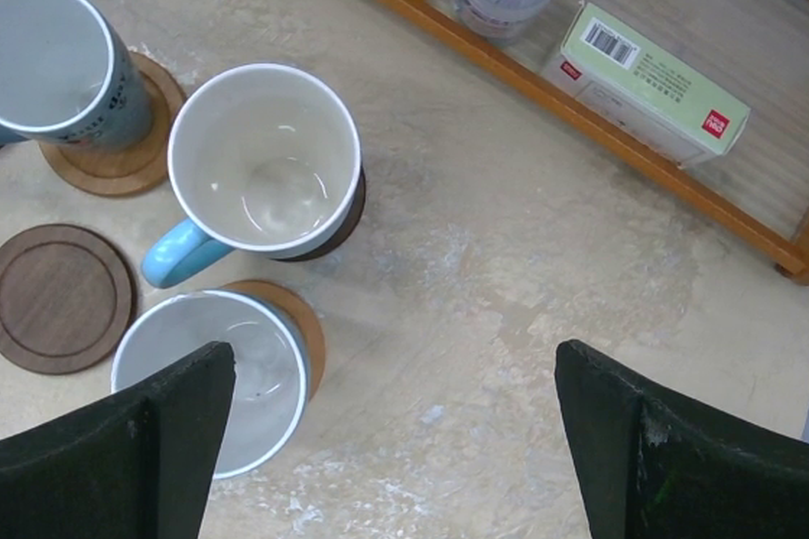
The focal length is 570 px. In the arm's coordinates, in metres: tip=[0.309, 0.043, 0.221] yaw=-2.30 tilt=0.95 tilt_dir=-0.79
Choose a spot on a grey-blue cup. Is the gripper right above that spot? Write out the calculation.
Grey-blue cup: at (46, 72)
Where the gripper would land: (368, 335)
Error right in the image ≈ -0.174 m
Error up in the image ≈ 0.142 m
Image right, in the arm's axes = (cos(yaw), sin(yaw)) = (cos(-2.30), sin(-2.30)) = (-0.666, -0.746)
Image up, in the arm's axes = (-sin(yaw), cos(yaw)) = (0.746, -0.666)
Move = error right * image right + error up * image up = -0.174 * (-0.666, -0.746) + 0.142 * (0.746, -0.666) = (0.222, 0.035) m
Goal = tip + move = (0.309, 0.043) + (0.222, 0.035) = (0.531, 0.078) m
Distance to move = sqrt(0.222^2 + 0.035^2) = 0.225 m
Lined up (within 0.02 m)? 0.225 >= 0.02, so no
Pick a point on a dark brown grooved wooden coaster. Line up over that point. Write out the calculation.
Dark brown grooved wooden coaster: at (57, 291)
Where the gripper would land: (368, 335)
Error right in the image ≈ -0.185 m
Error up in the image ≈ 0.027 m
Image right, in the arm's axes = (cos(yaw), sin(yaw)) = (cos(-2.30), sin(-2.30)) = (-0.666, -0.746)
Image up, in the arm's axes = (-sin(yaw), cos(yaw)) = (0.746, -0.666)
Move = error right * image right + error up * image up = -0.185 * (-0.666, -0.746) + 0.027 * (0.746, -0.666) = (0.143, 0.120) m
Goal = tip + move = (0.309, 0.043) + (0.143, 0.120) = (0.452, 0.163) m
Distance to move = sqrt(0.143^2 + 0.120^2) = 0.187 m
Lined up before the move (within 0.02 m)? 0.187 >= 0.02, so no
